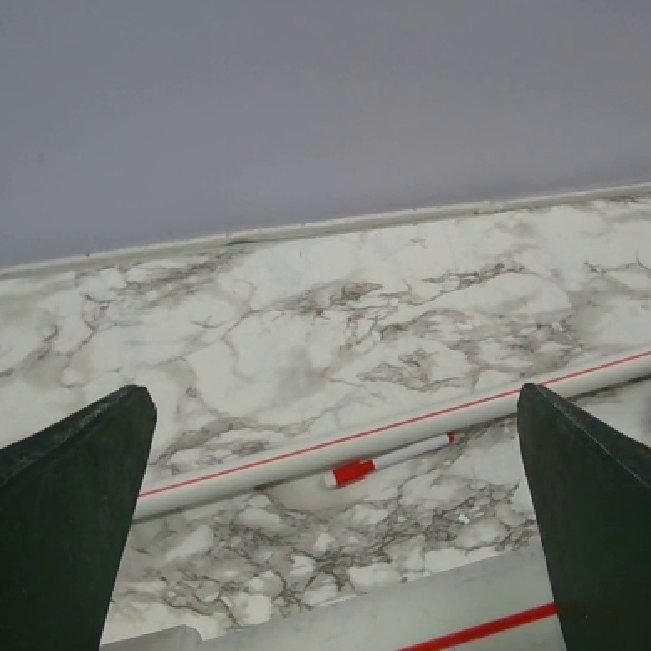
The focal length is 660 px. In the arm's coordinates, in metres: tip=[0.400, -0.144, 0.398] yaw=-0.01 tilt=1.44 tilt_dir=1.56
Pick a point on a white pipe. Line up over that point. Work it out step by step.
White pipe: pixel (310, 456)
Where the gripper would land: (358, 631)
Error right in the image ≈ -0.039 m
Error up in the image ≈ 0.129 m
Image right, in the arm's axes = (cos(yaw), sin(yaw)) = (cos(-0.01), sin(-0.01)) = (1.000, -0.010)
Image up, in the arm's axes = (-sin(yaw), cos(yaw)) = (0.010, 1.000)
Move = error right * image right + error up * image up = -0.039 * (1.000, -0.010) + 0.129 * (0.010, 1.000) = (-0.038, 0.129) m
Target = tip + move = (0.400, -0.144) + (-0.038, 0.129) = (0.362, -0.015) m
Distance to move = sqrt((-0.038)^2 + 0.129^2) = 0.134 m
Lined up to begin with (within 0.02 m)? 0.134 >= 0.02, so no
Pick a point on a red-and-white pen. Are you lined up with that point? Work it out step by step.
Red-and-white pen: pixel (350, 472)
Where the gripper would land: (358, 631)
Error right in the image ≈ -0.006 m
Error up in the image ≈ 0.116 m
Image right, in the arm's axes = (cos(yaw), sin(yaw)) = (cos(-0.01), sin(-0.01)) = (1.000, -0.010)
Image up, in the arm's axes = (-sin(yaw), cos(yaw)) = (0.010, 1.000)
Move = error right * image right + error up * image up = -0.006 * (1.000, -0.010) + 0.116 * (0.010, 1.000) = (-0.005, 0.116) m
Target = tip + move = (0.400, -0.144) + (-0.005, 0.116) = (0.395, -0.028) m
Distance to move = sqrt((-0.005)^2 + 0.116^2) = 0.116 m
Lined up (within 0.02 m)? 0.116 >= 0.02, so no
